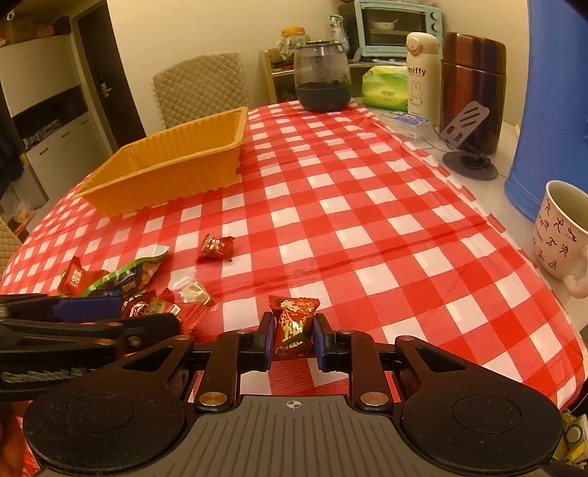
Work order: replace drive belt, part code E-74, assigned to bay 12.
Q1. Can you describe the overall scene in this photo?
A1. A black gripper reaches over a table covered with a red-and-white checked cloth, where several small wrapped snacks are scattered. An orange-yellow bin sits farther back on the table. Behind it are a chair, some kitchen containers and a small oven-like appliance.

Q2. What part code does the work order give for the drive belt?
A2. The work order gives the part code E-74.

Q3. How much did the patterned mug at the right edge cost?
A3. The photo doesn't show a price, so I can't tell what the mug cost.

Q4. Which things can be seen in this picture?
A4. Small wrapped snacks, a yellow-orange bin, a checked cloth, a mug, a chair, containers and a black gripper.

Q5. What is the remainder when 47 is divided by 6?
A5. The remainder is 5, because 6 times 7 is 42 and 47 minus 42 is 5.

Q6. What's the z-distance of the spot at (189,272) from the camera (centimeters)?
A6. 25.0

